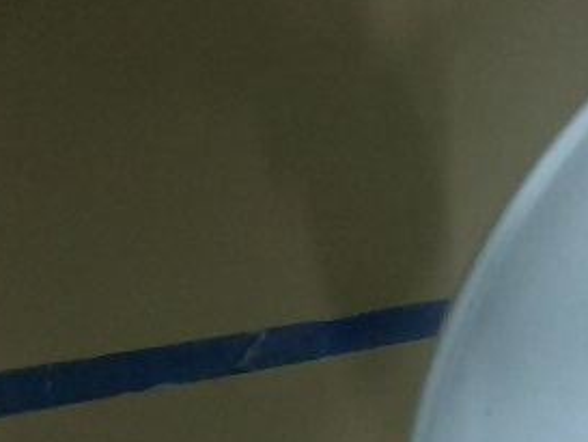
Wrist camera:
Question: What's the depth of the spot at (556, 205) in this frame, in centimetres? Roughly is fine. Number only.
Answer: 18

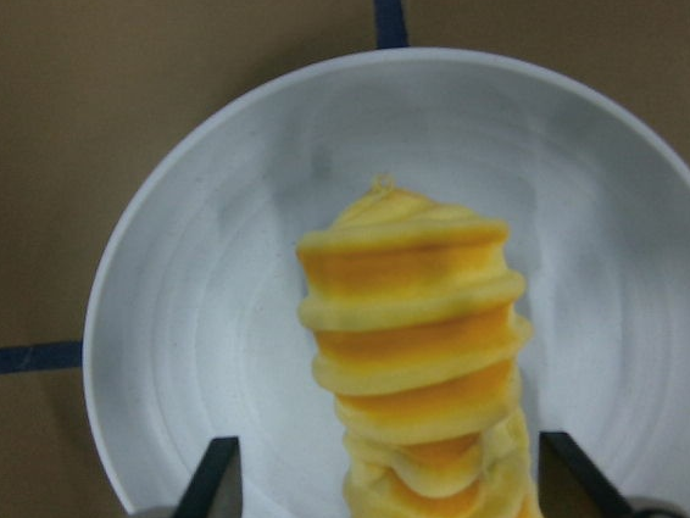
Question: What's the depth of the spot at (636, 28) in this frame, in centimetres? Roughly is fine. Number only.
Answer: 17

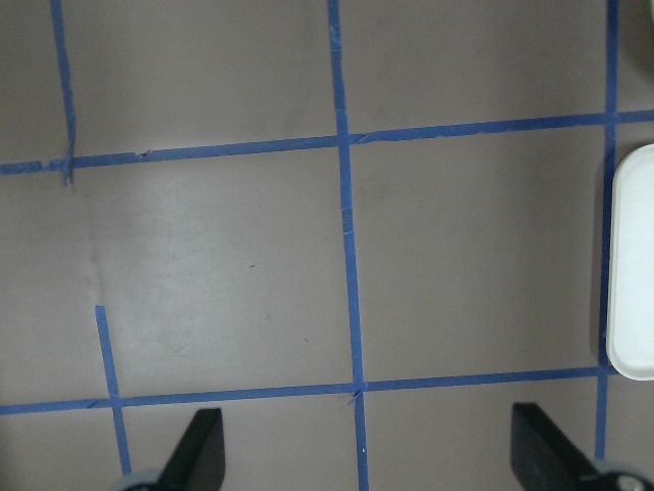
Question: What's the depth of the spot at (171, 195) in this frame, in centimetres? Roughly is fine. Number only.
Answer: 44

